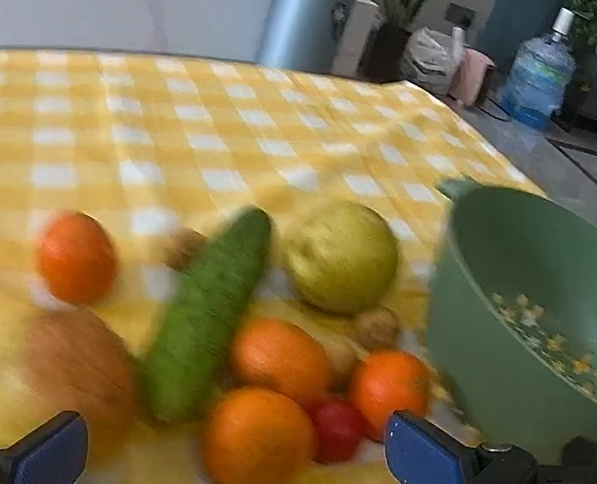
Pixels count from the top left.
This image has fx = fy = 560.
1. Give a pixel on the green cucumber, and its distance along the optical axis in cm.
(207, 316), 24.6 cm
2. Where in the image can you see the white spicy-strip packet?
I don't see any white spicy-strip packet in this image.
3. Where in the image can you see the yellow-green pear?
(342, 256)
